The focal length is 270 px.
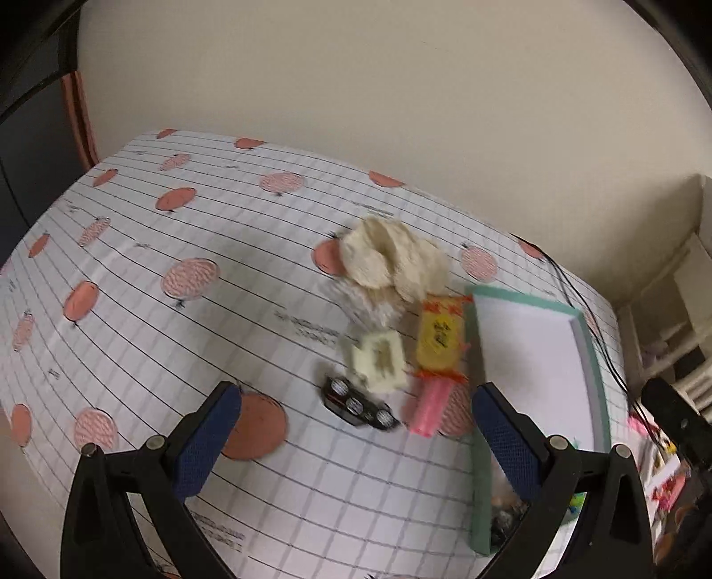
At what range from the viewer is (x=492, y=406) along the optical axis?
0.292ft

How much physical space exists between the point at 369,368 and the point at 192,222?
1.037 feet

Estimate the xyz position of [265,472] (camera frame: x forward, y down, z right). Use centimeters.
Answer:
(19.2, 14.4, -7.7)

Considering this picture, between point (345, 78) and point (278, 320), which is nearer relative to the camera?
point (278, 320)

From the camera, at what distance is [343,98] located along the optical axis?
40.7 cm

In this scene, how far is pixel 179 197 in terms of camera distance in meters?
0.35

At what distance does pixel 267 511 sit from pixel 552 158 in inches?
25.10

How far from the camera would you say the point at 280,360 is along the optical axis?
0.822ft

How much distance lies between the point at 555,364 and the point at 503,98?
430 millimetres

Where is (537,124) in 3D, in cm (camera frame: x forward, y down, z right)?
(31.1, -30.9, 31.5)

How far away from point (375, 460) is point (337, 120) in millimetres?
550

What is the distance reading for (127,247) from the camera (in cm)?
28.7

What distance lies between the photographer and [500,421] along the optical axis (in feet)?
0.27

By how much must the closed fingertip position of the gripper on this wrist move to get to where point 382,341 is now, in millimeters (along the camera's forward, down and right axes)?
(119, -1, 25)

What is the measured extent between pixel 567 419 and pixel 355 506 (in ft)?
0.95

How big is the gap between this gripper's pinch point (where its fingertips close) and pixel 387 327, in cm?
13.3

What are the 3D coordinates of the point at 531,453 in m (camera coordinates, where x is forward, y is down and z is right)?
(0.060, 0.045, 0.053)

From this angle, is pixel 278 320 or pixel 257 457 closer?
pixel 257 457

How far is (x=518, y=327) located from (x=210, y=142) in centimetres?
68.7

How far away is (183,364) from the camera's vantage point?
0.746ft

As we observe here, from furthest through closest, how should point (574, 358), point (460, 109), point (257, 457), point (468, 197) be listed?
point (468, 197), point (460, 109), point (574, 358), point (257, 457)

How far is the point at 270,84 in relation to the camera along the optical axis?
1.373 ft

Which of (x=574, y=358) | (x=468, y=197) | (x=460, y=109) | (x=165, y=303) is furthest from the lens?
(x=468, y=197)

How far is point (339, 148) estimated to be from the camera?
18.87 inches

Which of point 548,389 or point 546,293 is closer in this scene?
point 548,389

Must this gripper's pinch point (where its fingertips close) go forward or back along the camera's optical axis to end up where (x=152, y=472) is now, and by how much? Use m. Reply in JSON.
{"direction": "back", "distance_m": 0.083}

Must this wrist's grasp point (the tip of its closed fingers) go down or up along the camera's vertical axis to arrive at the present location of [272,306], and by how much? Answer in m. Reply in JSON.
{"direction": "up", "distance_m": 0.033}
